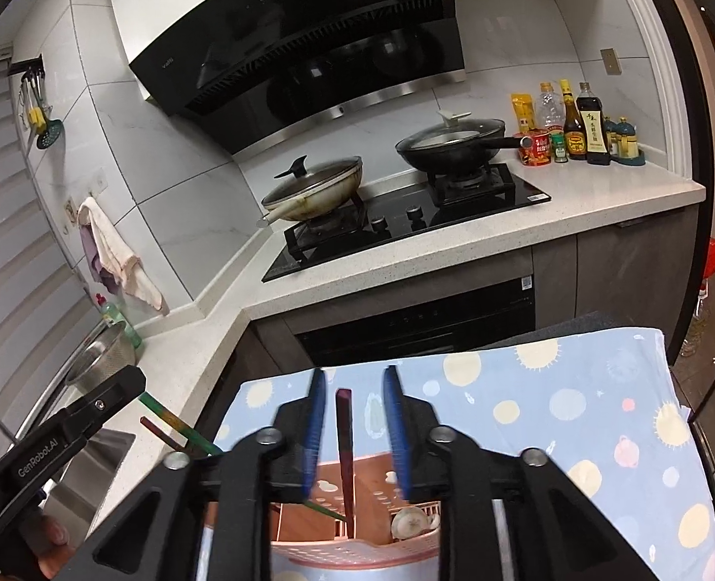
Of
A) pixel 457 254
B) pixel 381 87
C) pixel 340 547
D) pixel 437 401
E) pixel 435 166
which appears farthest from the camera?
pixel 381 87

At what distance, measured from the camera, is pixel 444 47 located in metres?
0.694

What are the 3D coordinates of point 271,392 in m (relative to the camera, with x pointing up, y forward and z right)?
(-0.173, 0.485, -0.147)

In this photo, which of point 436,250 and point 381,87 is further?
point 381,87

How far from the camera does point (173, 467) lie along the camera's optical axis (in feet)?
0.192

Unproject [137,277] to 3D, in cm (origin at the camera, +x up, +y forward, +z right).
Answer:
(4.3, 68.0, -60.1)

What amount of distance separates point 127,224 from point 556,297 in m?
1.087

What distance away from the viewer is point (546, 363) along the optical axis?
340 millimetres

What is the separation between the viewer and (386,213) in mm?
860

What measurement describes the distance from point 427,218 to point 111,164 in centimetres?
81.9

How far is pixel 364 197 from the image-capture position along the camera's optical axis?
43.22 inches

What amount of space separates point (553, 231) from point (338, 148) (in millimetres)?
798

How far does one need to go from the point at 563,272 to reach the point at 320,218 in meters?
0.676

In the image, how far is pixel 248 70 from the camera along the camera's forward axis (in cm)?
67.5

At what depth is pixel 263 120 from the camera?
35.22 inches

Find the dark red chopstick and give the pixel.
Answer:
(345, 445)

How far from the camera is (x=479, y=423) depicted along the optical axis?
32.0 centimetres

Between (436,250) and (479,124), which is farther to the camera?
(479,124)
